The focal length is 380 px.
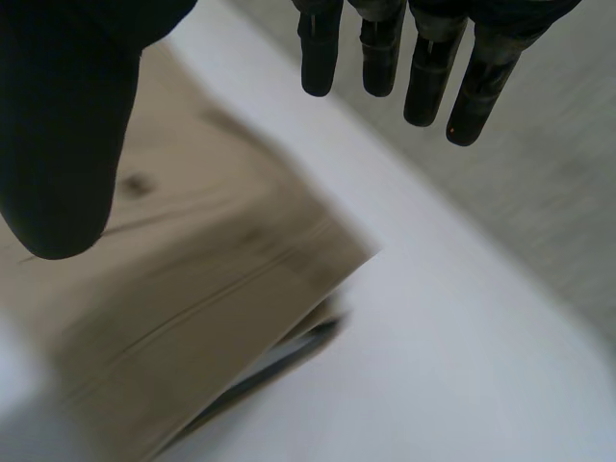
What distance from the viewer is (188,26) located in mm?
598

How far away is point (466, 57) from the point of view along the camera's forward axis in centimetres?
55.8

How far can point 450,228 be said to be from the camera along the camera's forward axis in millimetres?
601

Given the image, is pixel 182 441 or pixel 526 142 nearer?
pixel 182 441

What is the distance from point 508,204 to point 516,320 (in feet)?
0.59

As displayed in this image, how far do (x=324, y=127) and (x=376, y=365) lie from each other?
37.7 centimetres

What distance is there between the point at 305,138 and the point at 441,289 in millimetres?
292

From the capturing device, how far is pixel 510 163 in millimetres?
576

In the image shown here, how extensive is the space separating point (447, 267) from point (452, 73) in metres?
0.29

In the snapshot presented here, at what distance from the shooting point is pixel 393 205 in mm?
573

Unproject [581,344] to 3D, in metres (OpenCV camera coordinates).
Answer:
(0.429, 0.180, 0.581)

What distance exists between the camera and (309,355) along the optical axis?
374mm

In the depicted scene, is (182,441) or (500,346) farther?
(500,346)

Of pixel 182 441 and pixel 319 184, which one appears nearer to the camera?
pixel 182 441

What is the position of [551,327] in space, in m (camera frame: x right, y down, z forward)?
(0.376, 0.152, 0.572)

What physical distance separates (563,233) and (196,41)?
0.64 meters

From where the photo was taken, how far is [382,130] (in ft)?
2.16

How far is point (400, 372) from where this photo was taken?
16.06 inches

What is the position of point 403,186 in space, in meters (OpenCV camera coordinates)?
(0.160, -0.067, 0.614)

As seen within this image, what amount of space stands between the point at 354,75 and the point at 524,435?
57.0 centimetres

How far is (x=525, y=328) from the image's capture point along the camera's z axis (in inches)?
21.29
